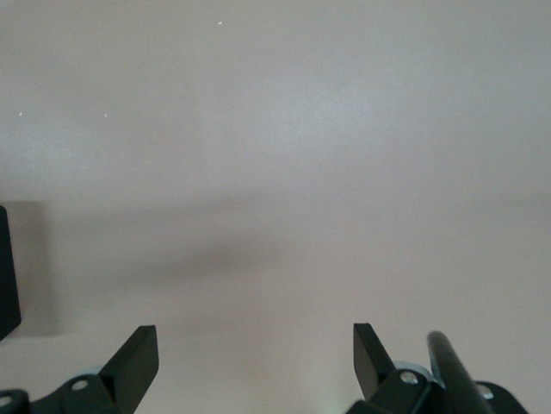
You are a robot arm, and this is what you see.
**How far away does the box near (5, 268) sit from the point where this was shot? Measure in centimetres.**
56.8 cm

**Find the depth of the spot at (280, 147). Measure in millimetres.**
570 mm

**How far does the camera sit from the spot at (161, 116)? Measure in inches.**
21.9 in

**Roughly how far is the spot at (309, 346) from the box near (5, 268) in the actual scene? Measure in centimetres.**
55.6 cm

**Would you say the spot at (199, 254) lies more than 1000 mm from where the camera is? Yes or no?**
No

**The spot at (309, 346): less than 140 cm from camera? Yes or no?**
Yes

